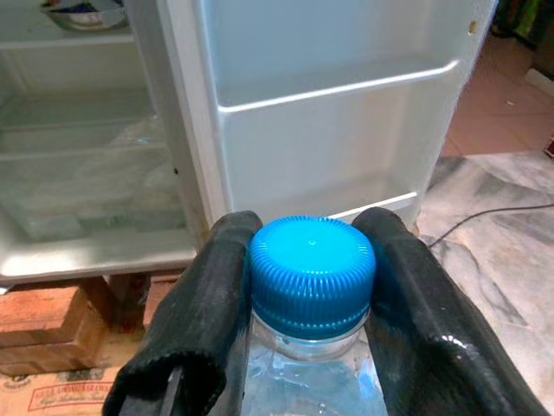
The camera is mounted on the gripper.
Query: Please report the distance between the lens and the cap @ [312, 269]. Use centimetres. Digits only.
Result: 7.0
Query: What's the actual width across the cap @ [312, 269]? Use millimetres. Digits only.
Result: 25
